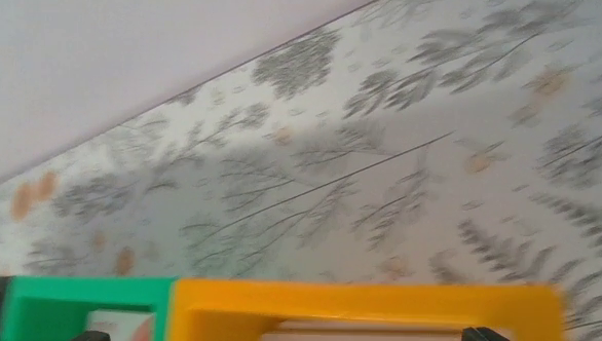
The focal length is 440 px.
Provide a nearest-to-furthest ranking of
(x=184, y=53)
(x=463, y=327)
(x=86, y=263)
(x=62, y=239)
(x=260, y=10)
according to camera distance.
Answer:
(x=463, y=327) < (x=260, y=10) < (x=184, y=53) < (x=86, y=263) < (x=62, y=239)

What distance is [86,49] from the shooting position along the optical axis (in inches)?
10.59

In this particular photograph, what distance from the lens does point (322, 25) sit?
10.50 inches

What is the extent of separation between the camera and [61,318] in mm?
223

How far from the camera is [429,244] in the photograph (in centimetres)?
19.2

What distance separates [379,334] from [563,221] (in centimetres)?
8.2

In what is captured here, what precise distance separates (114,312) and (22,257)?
204 mm

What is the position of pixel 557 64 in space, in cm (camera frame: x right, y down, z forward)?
(10.5, -4.3, 18.8)

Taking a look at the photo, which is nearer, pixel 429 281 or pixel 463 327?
pixel 463 327

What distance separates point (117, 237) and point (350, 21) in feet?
0.697

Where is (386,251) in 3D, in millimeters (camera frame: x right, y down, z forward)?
(39, 37, 201)

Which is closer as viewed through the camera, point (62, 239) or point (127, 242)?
point (127, 242)

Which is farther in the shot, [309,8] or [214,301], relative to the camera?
[309,8]

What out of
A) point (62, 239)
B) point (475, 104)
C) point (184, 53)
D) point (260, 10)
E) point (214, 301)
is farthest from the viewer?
point (62, 239)

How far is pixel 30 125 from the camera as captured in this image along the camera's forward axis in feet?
1.135

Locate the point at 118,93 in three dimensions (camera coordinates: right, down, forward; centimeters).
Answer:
(-13.2, -5.5, 31.6)

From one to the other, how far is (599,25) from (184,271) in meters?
0.238

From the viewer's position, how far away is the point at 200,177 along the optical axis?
27.9 cm

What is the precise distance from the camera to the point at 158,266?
0.902 ft

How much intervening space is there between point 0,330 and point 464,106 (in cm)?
24.9

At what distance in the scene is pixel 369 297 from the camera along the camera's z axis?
0.120 metres

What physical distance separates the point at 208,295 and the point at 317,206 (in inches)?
3.67

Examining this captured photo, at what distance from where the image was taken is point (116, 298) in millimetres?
173
